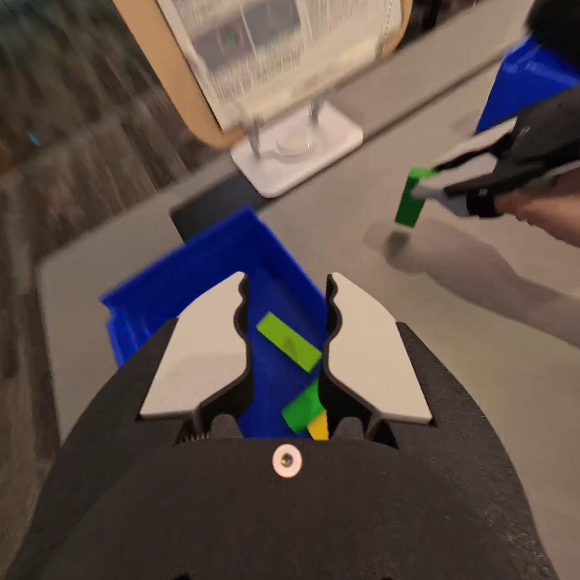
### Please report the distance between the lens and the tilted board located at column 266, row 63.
28.9 cm

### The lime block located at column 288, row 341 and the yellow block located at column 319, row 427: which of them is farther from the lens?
The lime block

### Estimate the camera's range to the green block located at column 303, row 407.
27.1 cm

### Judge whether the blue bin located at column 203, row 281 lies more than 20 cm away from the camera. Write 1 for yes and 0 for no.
1

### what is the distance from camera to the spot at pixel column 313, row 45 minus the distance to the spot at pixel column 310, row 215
-11.0 cm

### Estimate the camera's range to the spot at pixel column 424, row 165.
40.6 cm

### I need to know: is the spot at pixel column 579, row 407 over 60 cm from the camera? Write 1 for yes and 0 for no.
0

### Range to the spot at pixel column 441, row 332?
30.5 cm

